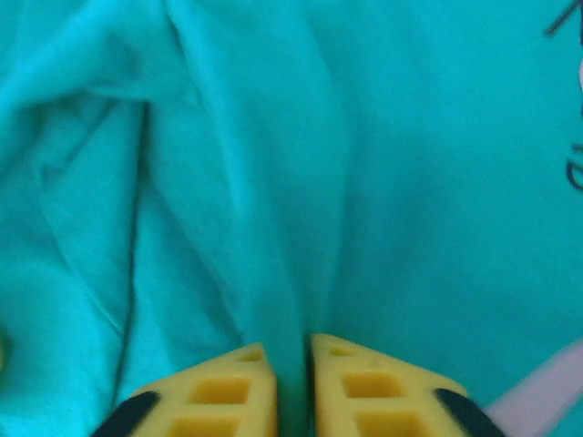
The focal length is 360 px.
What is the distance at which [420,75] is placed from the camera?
10.6 centimetres

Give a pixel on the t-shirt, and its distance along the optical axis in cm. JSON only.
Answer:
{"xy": [273, 182], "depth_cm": 10.1}

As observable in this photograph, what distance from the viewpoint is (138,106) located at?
112 millimetres

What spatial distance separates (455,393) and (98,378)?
102mm

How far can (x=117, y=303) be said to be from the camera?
10.7cm

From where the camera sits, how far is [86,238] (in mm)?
108

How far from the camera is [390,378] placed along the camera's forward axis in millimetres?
70

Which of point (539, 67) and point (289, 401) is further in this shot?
point (539, 67)

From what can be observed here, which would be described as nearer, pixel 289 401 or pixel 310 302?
pixel 289 401

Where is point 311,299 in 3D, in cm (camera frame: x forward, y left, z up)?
(10.0, -0.5, -2.3)

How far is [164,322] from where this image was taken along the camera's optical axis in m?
0.10

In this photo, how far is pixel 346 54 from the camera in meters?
0.11

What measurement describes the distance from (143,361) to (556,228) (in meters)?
0.13

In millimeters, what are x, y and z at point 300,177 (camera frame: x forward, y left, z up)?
(101, -2, 12)

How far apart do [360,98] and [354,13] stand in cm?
2.7

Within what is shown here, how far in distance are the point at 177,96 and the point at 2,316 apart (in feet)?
0.29

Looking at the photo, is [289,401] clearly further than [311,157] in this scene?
No

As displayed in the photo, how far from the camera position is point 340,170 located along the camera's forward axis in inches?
4.07
